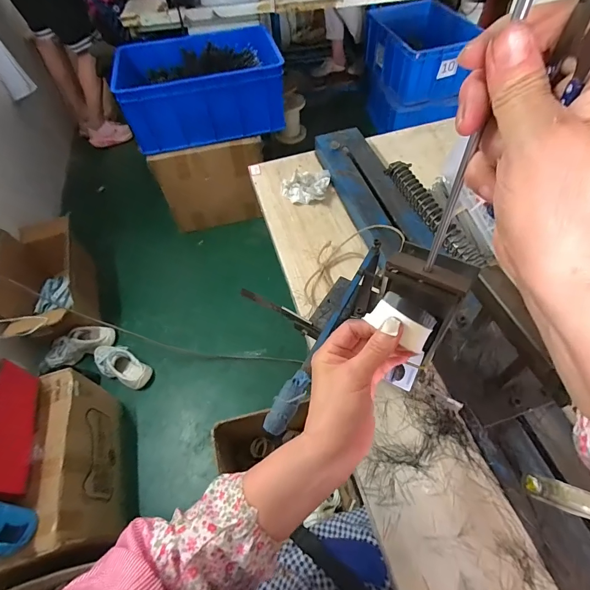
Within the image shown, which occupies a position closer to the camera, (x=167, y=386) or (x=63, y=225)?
(x=167, y=386)

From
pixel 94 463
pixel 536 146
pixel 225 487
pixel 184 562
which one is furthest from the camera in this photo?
pixel 94 463

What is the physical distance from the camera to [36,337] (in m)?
1.179

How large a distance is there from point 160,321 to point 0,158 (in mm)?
858

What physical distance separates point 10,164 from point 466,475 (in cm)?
179.6

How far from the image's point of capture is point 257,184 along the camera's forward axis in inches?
29.34

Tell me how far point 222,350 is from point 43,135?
1.292 m

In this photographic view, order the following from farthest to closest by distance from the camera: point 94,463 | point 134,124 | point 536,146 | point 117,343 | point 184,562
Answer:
1. point 117,343
2. point 134,124
3. point 94,463
4. point 184,562
5. point 536,146

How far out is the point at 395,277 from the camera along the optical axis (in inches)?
11.48

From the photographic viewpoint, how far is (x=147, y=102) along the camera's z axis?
1.119 m

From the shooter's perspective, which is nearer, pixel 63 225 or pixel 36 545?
pixel 36 545

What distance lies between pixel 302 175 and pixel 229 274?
761 millimetres

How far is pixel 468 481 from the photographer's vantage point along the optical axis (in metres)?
0.423

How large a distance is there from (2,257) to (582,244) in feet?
4.946

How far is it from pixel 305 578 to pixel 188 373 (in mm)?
924

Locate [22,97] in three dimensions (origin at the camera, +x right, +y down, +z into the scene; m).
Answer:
(-1.090, -0.790, 1.381)

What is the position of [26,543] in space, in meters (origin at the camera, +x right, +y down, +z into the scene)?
(-0.581, 0.537, 0.745)

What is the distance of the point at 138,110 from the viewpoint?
1127 millimetres

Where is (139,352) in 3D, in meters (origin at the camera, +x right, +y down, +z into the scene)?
(-0.580, 0.214, 1.286)

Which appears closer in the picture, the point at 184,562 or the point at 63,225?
the point at 184,562

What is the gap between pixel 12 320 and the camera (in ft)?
3.953

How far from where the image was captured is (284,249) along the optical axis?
2.111 feet

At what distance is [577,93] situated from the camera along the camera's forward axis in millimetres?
138
